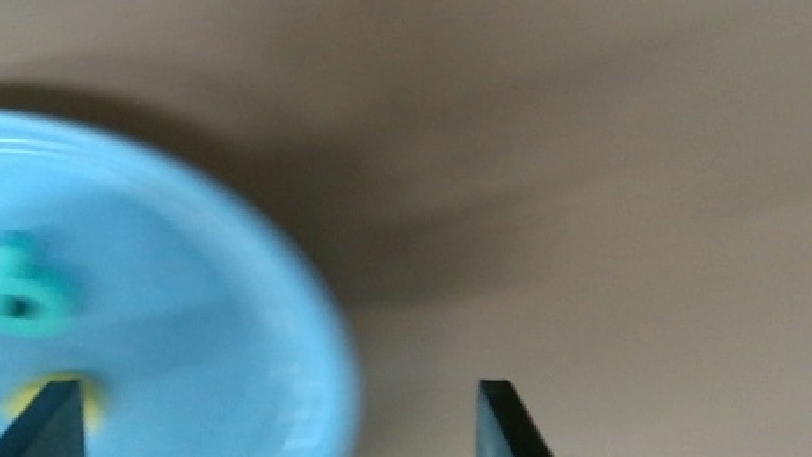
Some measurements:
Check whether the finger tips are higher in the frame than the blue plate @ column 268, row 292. No.
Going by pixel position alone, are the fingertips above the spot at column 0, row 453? Yes.
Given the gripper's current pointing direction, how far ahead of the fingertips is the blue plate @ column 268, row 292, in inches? Approximately 1.4 in.
